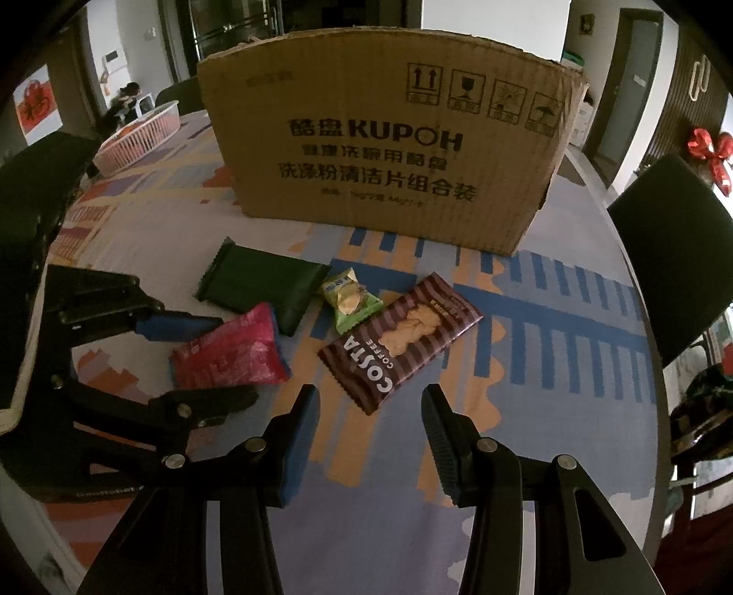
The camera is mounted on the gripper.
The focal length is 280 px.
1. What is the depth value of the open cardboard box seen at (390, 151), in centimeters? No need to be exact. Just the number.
15
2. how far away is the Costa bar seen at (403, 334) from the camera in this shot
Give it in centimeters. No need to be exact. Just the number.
16
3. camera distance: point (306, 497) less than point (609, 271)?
yes
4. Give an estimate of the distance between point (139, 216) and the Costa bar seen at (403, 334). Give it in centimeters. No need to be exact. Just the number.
35
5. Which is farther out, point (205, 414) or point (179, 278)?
point (179, 278)
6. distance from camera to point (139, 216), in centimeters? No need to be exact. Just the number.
25
